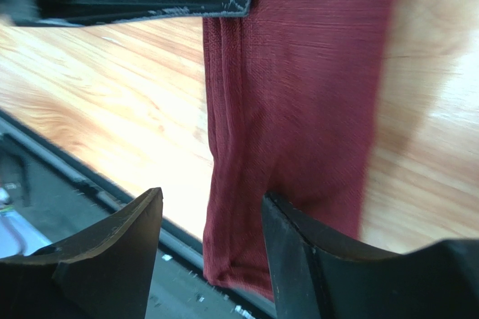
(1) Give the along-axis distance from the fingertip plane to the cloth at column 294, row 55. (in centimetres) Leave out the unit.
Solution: 4
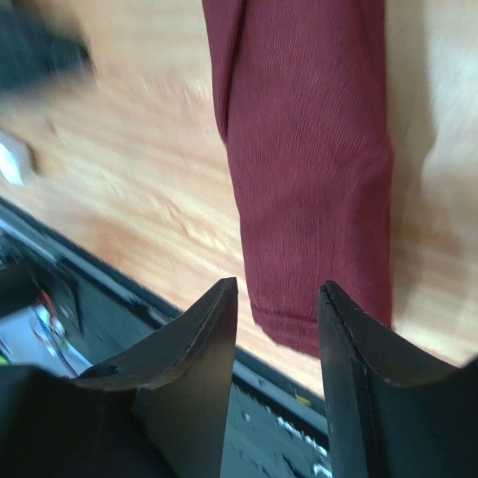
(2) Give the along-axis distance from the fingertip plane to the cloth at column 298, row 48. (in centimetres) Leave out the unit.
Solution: 9
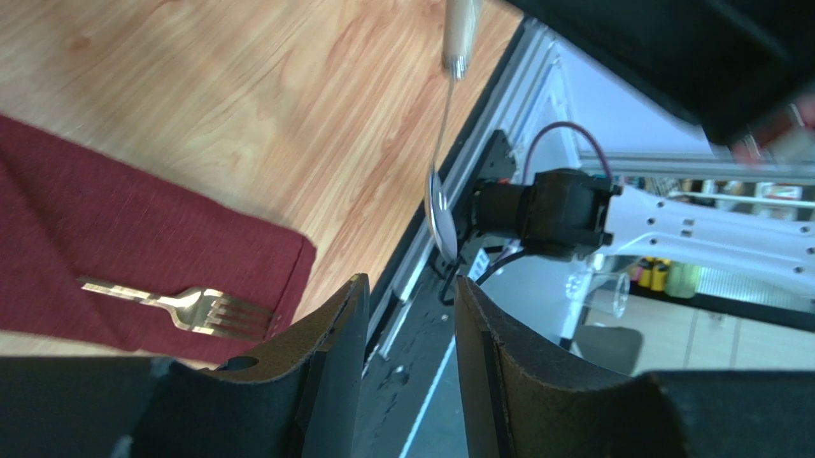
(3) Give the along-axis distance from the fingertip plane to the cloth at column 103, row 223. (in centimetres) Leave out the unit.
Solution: 4
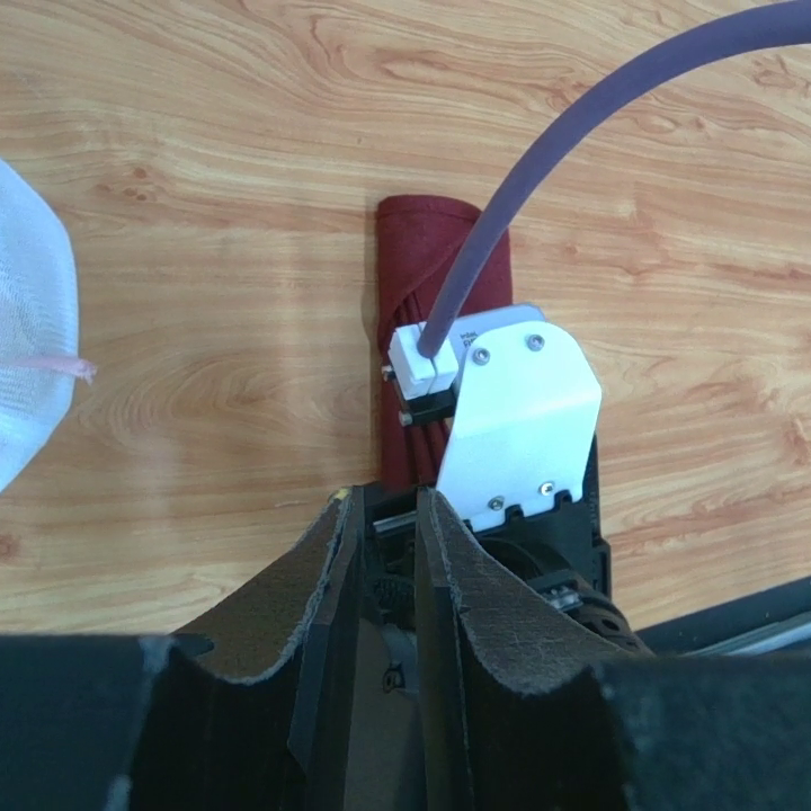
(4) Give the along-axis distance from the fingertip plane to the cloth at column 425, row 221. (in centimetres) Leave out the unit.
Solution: 26
